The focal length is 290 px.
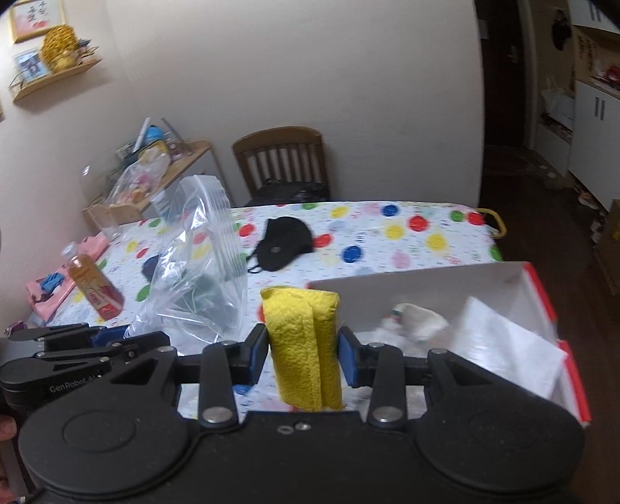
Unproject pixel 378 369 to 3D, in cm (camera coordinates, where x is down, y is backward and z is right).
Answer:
(3.2, -8.1, 2.2)

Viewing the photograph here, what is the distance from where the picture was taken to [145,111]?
1.186 meters

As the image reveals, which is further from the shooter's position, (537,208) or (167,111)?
(537,208)

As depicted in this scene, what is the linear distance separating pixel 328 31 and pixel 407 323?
110.8cm

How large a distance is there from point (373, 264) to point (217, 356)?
418mm

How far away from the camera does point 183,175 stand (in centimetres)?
109.6

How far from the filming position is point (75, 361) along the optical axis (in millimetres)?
129

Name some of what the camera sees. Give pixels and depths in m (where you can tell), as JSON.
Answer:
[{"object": "polka-dot tablecloth", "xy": [407, 236], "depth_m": 0.512}, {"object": "folded yellow textured cloth", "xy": [304, 341], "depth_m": 0.128}, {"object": "black face mask", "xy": [282, 242], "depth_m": 0.546}, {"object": "crumpled clear plastic zip bag", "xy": [202, 264]}]

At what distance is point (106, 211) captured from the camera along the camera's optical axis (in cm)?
79.2

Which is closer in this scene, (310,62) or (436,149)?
(310,62)

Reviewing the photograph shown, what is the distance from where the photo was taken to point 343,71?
0.965 m

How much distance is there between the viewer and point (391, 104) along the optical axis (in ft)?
3.352

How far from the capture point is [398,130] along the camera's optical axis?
1.094 meters

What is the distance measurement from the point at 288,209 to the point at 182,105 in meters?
0.969

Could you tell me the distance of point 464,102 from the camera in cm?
93.0

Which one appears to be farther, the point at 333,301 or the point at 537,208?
the point at 537,208

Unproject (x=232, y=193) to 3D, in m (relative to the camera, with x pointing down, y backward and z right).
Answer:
(-0.377, -1.478, -0.381)

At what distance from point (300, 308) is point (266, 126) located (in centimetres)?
125.3
